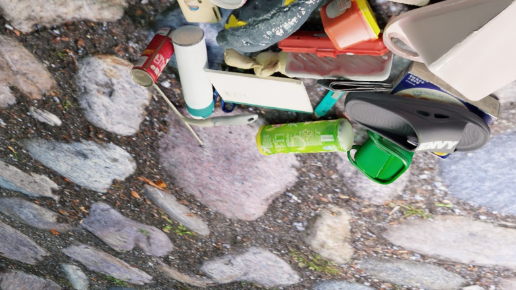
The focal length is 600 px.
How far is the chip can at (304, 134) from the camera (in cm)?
132.7
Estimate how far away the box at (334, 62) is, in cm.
109.5
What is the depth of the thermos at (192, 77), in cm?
129.2
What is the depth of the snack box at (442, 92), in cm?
114.6
